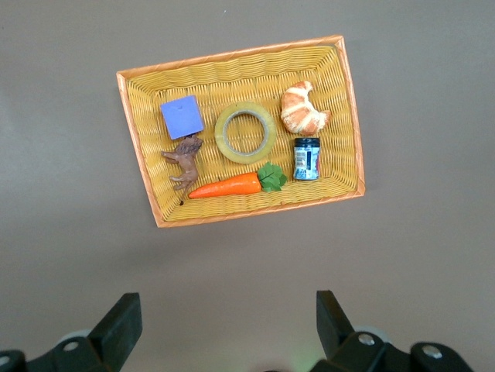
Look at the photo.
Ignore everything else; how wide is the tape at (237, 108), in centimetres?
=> It measures about 11.7 cm.
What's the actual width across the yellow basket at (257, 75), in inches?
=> About 15.7 in, judging by the image.
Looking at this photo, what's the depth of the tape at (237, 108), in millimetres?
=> Maybe 566 mm.
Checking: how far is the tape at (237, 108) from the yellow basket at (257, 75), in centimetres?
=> approx 7.3 cm
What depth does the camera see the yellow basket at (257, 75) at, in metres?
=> 0.565 m or so.
